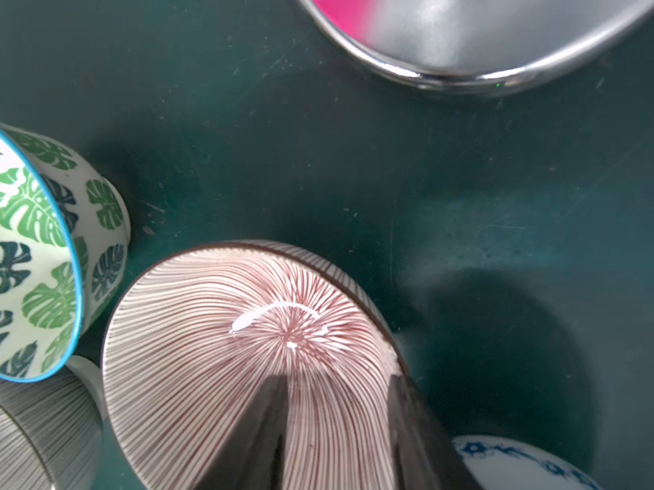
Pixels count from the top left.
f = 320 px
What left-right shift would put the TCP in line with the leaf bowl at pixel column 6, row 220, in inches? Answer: 7.3 left
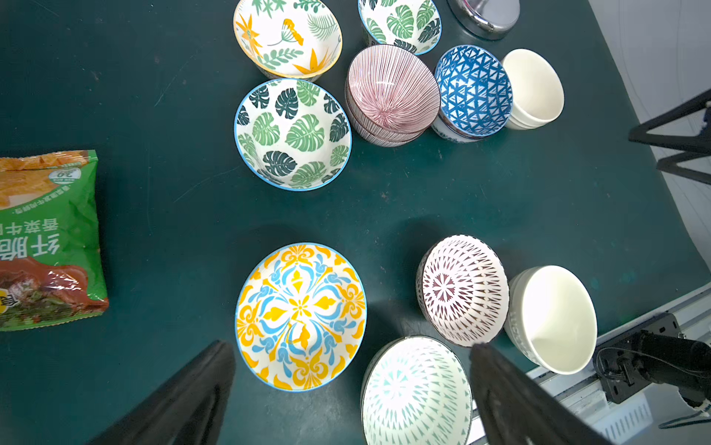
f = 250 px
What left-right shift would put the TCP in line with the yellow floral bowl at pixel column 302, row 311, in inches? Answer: 2.1 left
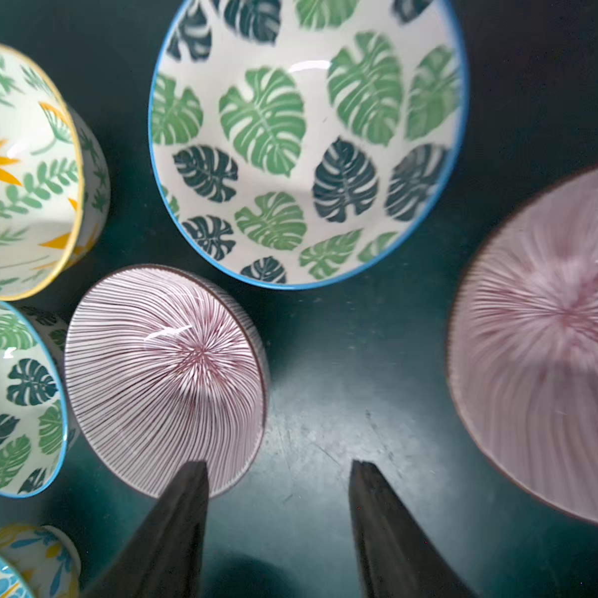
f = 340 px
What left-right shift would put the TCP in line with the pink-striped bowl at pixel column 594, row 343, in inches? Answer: 5.7 right
